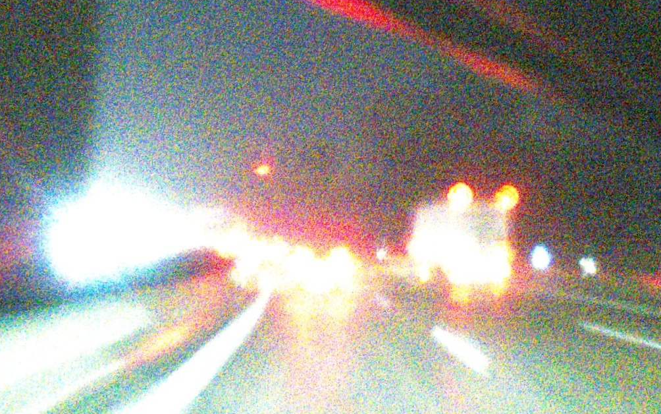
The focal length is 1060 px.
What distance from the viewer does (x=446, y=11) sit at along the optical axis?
23.7 meters

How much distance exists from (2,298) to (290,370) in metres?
4.04

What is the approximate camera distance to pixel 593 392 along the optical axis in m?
11.9

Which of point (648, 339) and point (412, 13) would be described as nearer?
point (648, 339)

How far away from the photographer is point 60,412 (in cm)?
1107

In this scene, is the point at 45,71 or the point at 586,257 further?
the point at 586,257

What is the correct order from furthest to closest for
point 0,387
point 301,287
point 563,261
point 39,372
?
point 563,261 > point 301,287 > point 39,372 > point 0,387

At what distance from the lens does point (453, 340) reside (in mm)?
18861

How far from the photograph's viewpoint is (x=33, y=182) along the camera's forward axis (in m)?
12.4

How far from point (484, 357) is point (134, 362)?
5191 millimetres

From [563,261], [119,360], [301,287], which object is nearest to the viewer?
[119,360]

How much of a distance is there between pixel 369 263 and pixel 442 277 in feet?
52.7

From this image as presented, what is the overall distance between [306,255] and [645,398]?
2346 cm

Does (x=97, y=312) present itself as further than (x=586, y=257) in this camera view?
No

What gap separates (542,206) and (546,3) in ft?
96.4

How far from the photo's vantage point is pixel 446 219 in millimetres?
49827

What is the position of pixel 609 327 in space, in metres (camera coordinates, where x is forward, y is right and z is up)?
(21.79, 5.81, -2.39)

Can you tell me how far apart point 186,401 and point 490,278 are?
3988 centimetres

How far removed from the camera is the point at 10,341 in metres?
9.85

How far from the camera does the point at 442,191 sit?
4991 cm

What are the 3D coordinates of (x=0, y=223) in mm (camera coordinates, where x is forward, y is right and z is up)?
(11349, -3466, -165)

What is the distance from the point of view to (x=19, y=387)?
987cm

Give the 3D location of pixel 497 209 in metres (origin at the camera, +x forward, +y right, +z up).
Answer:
(49.89, 7.88, -0.12)
